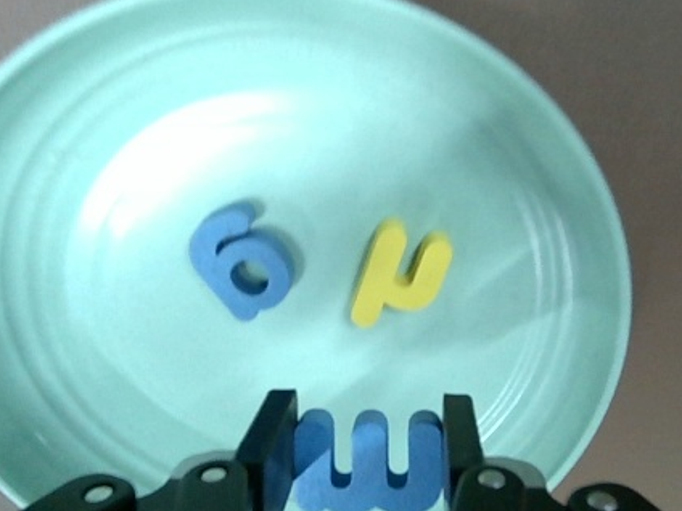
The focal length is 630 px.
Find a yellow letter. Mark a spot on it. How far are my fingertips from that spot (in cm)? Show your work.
Where the fingertips would meet: pixel (367, 446), depth ≈ 16.4 cm
Yellow letter: pixel (382, 288), depth ≈ 18.5 cm
Ahead = object depth - fingertip depth = 18.5 - 16.4 = 2.1 cm
Right of the fingertips ≈ 0.3 cm
Down from the fingertips ≈ -3.9 cm
Straight-line distance = √(ahead² + right² + down²) = √(2.1² + 0.3² + (-3.9)²) = 4.4 cm
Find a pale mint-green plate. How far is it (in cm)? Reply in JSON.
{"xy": [325, 103], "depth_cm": 17.4}
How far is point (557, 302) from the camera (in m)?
0.193
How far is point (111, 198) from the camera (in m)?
0.180
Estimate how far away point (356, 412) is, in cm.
21.0
